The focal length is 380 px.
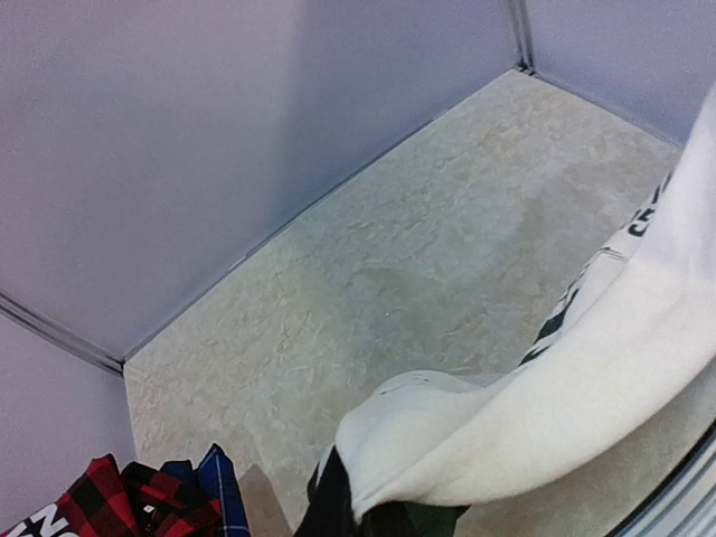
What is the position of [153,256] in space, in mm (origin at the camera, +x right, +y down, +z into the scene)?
(-377, -12, 647)

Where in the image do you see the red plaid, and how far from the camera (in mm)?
(95, 509), 282 mm

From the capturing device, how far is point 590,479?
1.052 ft

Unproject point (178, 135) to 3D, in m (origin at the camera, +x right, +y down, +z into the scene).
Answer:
(-0.282, -0.203, 0.542)

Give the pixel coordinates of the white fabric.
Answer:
(548, 403)

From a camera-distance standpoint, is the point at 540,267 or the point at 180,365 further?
the point at 180,365

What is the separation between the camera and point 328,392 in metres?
0.512

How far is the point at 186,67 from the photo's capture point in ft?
1.580

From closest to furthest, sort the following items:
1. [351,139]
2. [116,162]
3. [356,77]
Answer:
[116,162], [356,77], [351,139]

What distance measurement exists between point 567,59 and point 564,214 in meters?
0.422

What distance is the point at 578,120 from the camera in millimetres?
593

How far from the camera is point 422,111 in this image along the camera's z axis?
73.1 cm

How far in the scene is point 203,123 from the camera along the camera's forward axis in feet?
1.804

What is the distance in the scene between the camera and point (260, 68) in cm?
53.8

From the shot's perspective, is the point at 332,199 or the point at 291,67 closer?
the point at 291,67

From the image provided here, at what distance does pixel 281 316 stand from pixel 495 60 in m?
0.696

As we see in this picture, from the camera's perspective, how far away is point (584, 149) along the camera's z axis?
55.5cm

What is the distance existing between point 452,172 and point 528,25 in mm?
432

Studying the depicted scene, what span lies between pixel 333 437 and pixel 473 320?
0.243 meters
